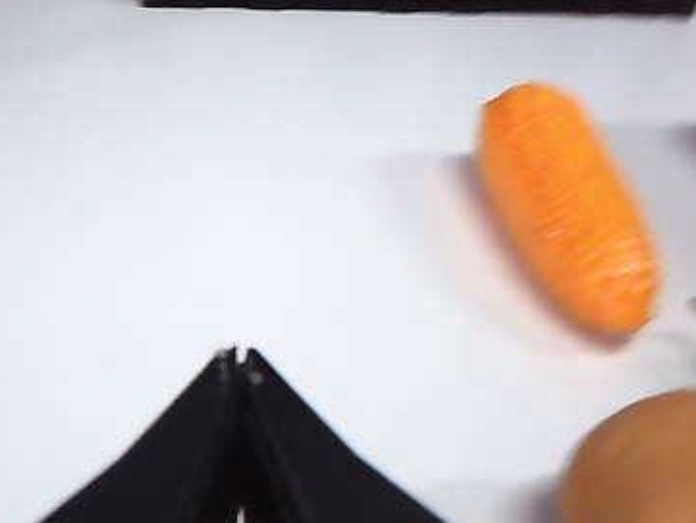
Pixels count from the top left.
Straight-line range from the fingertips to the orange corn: 9.0 inches.
